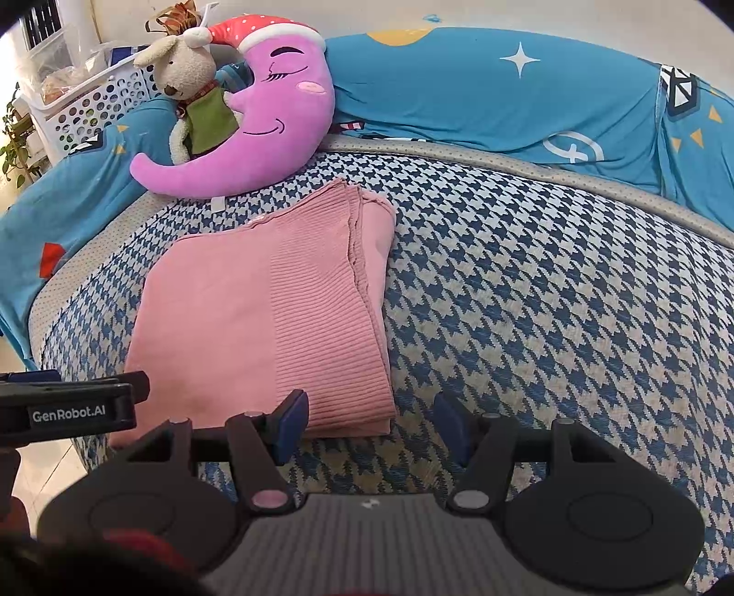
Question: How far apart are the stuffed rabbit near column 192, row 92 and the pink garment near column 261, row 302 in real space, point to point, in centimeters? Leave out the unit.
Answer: 42.1

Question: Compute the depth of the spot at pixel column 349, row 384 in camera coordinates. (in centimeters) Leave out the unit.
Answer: 18.7

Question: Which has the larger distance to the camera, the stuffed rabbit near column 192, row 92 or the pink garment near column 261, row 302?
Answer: stuffed rabbit

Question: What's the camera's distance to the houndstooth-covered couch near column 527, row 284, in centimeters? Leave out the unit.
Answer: 23.4

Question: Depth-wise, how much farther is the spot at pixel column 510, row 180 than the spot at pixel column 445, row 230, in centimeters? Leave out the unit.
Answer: 4.4

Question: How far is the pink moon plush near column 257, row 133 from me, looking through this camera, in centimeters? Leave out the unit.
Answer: 35.4

